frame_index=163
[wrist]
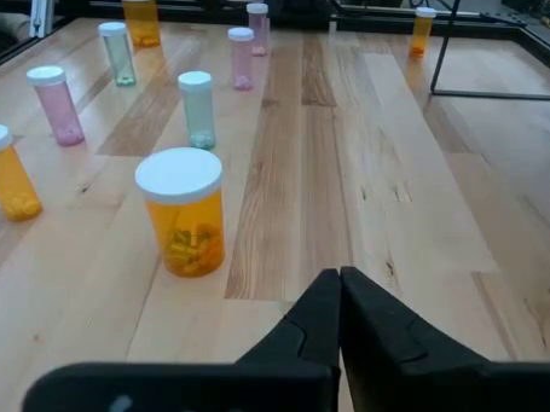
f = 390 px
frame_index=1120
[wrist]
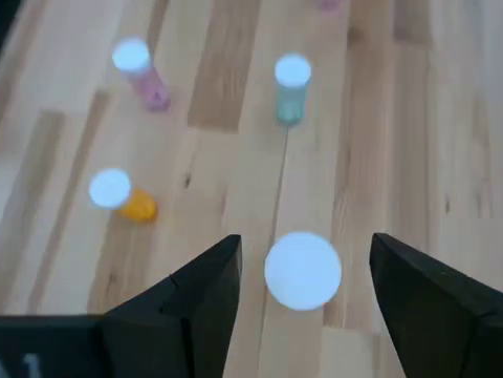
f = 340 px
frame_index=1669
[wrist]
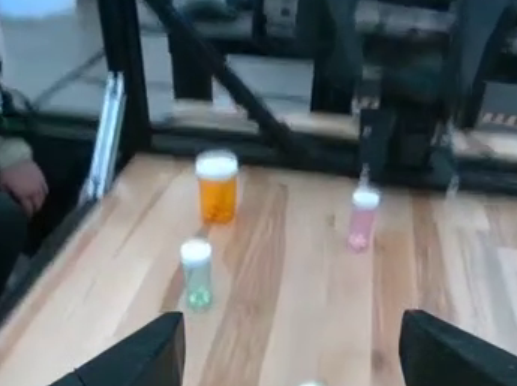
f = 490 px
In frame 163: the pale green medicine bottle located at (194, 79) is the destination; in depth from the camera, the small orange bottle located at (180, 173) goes farther
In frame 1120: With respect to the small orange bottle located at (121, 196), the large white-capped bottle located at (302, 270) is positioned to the right in the frame.
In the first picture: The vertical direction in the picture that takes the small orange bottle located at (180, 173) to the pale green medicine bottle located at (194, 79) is up.
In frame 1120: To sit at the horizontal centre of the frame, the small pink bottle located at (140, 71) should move right.
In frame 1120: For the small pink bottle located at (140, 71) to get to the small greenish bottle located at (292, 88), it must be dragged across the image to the right.
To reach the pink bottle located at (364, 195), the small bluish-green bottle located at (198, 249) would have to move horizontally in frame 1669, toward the right.
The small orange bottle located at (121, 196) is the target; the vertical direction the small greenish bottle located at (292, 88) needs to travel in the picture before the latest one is down.
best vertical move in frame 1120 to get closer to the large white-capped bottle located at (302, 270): down
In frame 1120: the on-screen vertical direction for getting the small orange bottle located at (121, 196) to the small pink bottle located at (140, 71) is up
